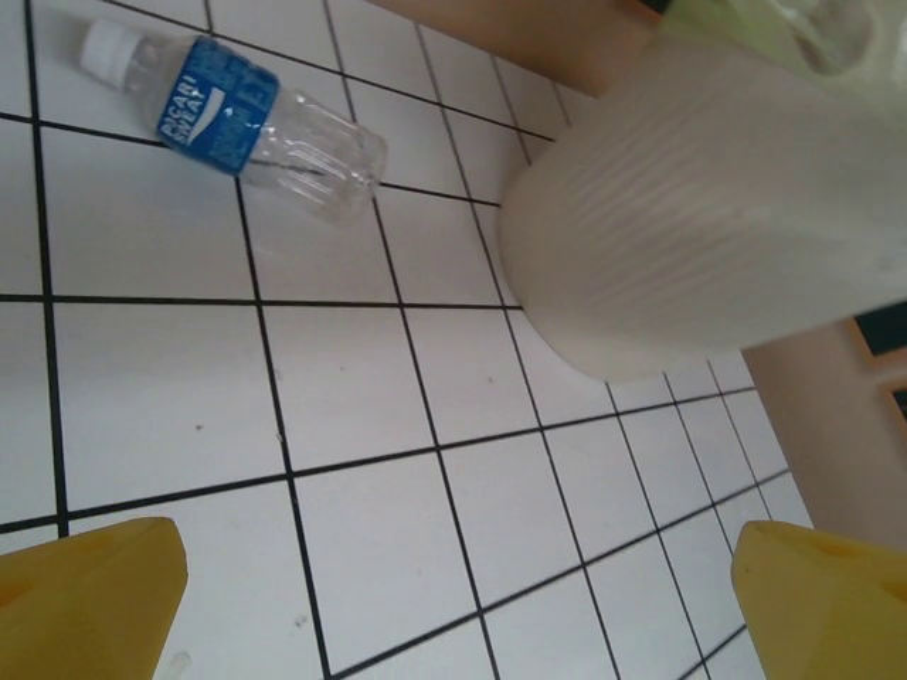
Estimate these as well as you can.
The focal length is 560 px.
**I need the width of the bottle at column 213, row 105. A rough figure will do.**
Around 6cm

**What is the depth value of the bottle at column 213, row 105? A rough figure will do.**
Around 29cm

